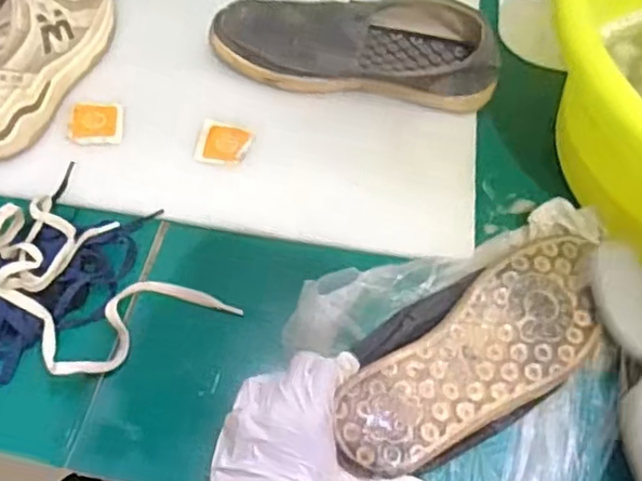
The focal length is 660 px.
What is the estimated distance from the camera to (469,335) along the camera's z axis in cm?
48.7

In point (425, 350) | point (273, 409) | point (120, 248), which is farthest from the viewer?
point (120, 248)

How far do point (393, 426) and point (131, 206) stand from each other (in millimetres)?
282

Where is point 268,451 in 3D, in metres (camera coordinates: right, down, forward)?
(-0.034, 0.136, 0.421)

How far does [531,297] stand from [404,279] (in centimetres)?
9.6

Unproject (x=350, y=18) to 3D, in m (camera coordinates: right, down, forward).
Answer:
(0.027, -0.199, 0.596)

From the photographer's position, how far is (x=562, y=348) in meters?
0.493

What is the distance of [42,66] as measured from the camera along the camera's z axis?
57.1cm

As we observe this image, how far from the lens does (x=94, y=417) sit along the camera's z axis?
46.3 cm

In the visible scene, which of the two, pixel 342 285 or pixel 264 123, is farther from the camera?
pixel 264 123

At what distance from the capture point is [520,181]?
60.7 centimetres

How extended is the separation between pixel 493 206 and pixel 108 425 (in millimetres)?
367

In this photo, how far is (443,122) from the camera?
62.4 centimetres

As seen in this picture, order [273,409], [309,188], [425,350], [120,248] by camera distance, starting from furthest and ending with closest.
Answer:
1. [309,188]
2. [120,248]
3. [425,350]
4. [273,409]

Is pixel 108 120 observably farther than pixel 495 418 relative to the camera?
Yes

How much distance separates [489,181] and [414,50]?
14.7cm

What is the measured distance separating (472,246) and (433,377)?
0.448 feet

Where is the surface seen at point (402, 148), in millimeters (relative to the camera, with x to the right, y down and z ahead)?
(76, -85, 615)

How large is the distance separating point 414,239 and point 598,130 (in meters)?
0.166

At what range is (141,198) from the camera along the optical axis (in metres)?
0.557

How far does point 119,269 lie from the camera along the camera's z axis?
1.722 feet

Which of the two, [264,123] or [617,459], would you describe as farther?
[264,123]

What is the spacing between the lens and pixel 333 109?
63.0 cm
